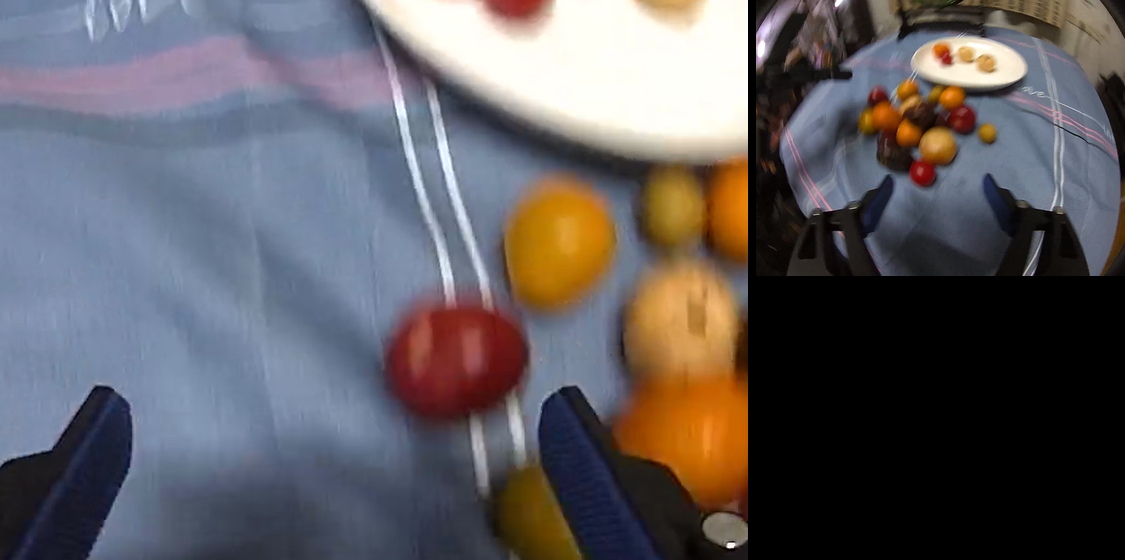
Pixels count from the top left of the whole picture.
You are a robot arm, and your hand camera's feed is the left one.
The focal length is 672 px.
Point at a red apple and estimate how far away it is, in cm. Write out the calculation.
Position in the image: (456, 360)
Edge pixels: (384, 357), (527, 365)
Size in pixels = √((527 − 384)² + (365 − 357)²) = 143 px
Actual size ≈ 4.1 cm
Depth = focal length × actual size ÷ size in pixels = 672 × 4.1 ÷ 143 = 19.3 cm
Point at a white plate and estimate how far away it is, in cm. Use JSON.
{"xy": [713, 94], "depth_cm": 26.9}
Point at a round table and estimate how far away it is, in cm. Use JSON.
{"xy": [4, 179], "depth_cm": 23.8}
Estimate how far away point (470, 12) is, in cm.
28.7
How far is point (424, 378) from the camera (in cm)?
17.8
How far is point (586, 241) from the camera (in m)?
0.204
